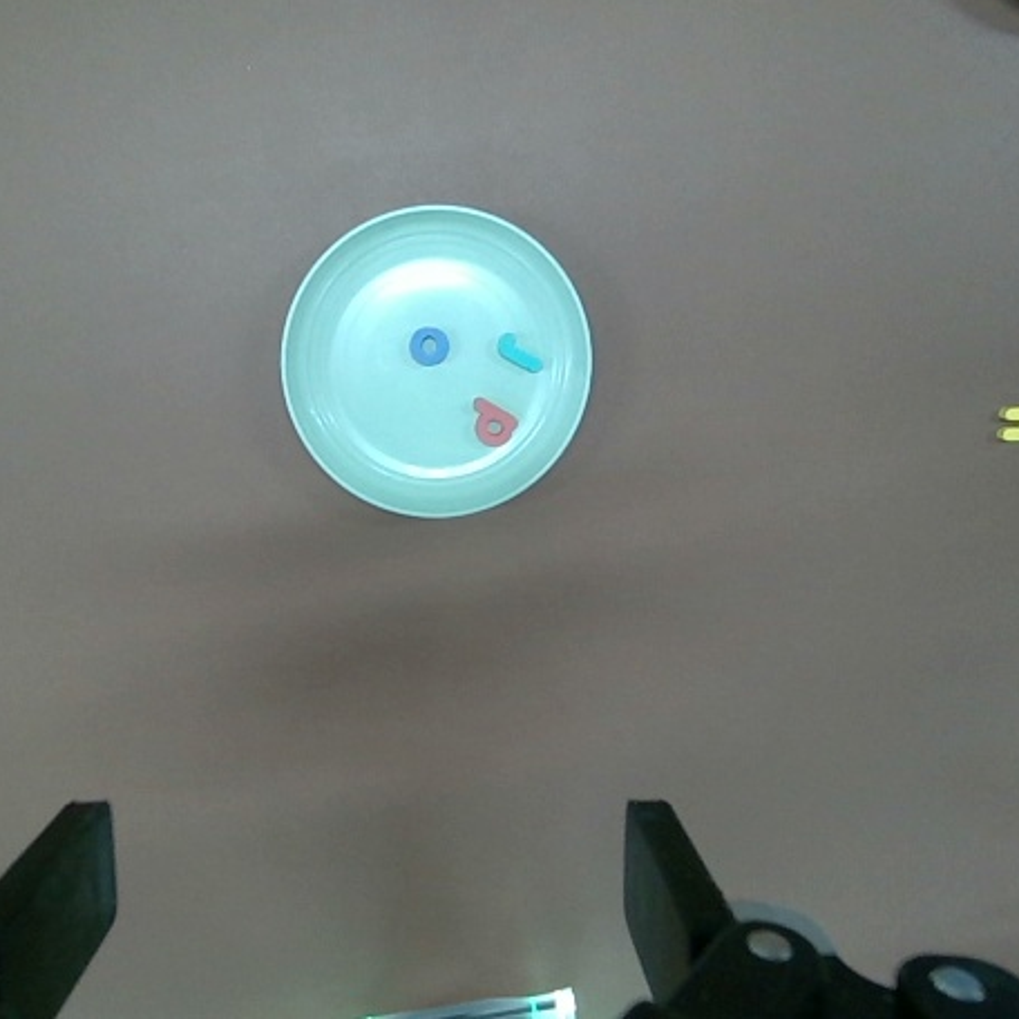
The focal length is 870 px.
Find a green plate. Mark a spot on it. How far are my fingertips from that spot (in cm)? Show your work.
Where the fingertips would meet: at (372, 819), depth ~ 16.4 cm
Green plate: at (436, 358), depth ~ 57.1 cm
Ahead = object depth - fingertip depth = 57.1 - 16.4 = 40.7 cm
Right of the fingertips ~ 1.7 cm
Down from the fingertips ~ -15.0 cm
Distance = sqrt(ahead**2 + right**2 + down**2) = sqrt(40.7**2 + 1.7**2 + (-15.0)**2) = 43.4 cm
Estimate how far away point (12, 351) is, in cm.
56.6
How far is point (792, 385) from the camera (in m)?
0.586
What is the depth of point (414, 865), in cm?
65.3
